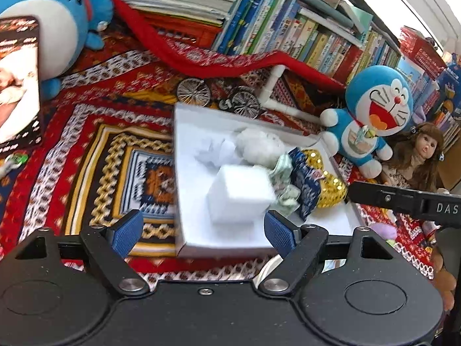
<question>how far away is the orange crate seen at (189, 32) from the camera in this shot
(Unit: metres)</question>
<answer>0.406 m, roughly.</answer>
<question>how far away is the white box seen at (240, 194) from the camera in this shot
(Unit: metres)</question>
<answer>0.255 m, roughly.</answer>
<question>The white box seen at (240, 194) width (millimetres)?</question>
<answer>It's about 79 mm across.</answer>
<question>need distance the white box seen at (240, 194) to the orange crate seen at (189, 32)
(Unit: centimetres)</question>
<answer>roughly 31.1 cm</answer>
